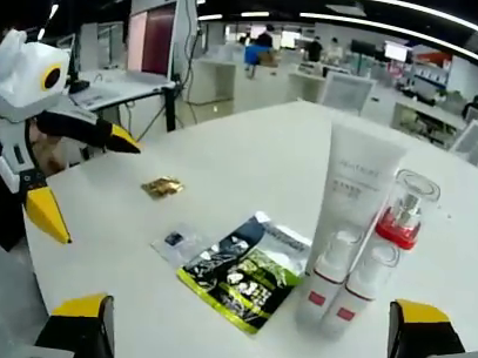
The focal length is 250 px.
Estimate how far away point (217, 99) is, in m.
3.782
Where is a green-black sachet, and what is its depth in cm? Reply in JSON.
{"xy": [246, 274], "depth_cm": 27.8}
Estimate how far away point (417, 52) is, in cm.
364.8
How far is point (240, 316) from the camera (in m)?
0.231
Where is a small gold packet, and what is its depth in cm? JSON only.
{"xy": [162, 187], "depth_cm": 42.8}
